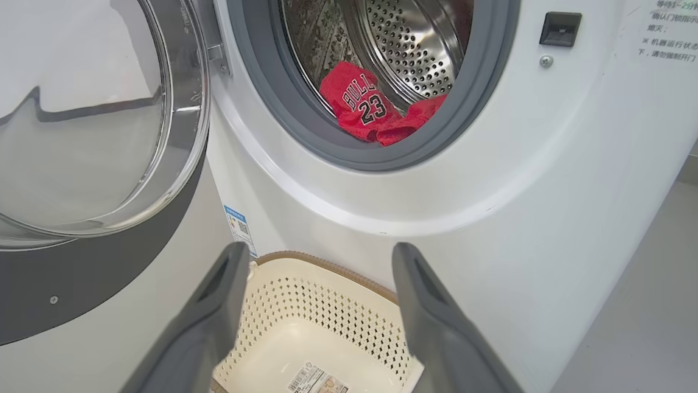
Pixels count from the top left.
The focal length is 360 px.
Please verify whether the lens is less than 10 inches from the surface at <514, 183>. No.
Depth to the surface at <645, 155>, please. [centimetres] 25.1 centimetres.
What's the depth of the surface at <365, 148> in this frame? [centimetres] 42.8 centimetres.
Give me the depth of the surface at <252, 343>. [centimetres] 55.7 centimetres.
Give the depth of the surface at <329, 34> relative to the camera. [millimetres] 696 millimetres.
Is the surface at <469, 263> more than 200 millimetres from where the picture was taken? Yes.
